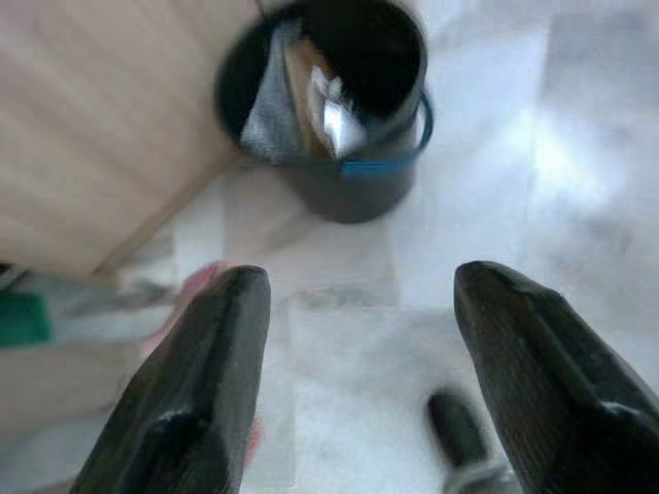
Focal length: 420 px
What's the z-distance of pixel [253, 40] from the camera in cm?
58.1 centimetres
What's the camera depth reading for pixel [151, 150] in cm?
70.8 centimetres
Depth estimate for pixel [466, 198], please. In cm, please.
70.4 centimetres
